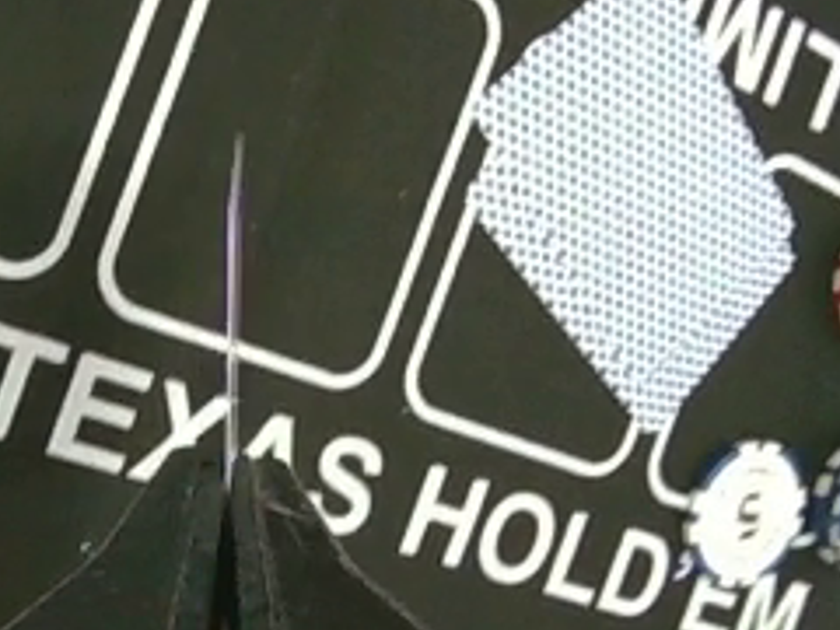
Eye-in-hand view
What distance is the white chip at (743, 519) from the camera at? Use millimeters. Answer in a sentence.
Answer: The camera sees the white chip at (743, 519) at a depth of 363 millimeters.
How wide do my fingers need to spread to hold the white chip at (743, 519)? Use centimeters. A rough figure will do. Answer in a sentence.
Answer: To fit around the white chip at (743, 519), the fingers should spread 4 centimeters.
